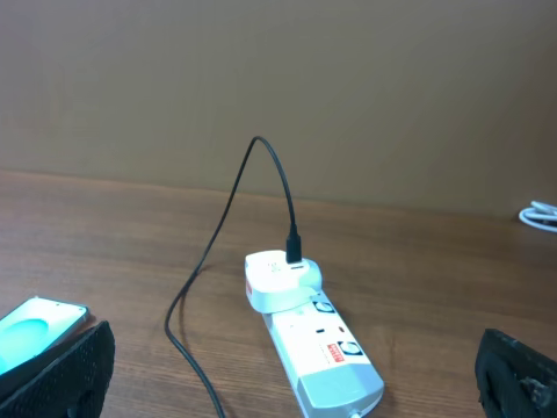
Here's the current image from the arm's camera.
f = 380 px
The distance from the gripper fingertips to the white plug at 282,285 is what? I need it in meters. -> The white plug at 282,285 is 0.248m away.
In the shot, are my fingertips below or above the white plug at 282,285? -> The fingertips appear below the white plug at 282,285 in the shot.
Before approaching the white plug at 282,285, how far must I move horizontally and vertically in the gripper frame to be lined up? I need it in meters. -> You'd move 0.013m left and 0.133m down.
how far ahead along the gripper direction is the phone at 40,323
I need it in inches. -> The phone at 40,323 is 7.5in ahead.
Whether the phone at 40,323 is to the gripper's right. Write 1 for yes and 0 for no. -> 0
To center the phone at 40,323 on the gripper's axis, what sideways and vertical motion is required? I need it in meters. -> Move the gripper 0.234m left and 0.165m down.
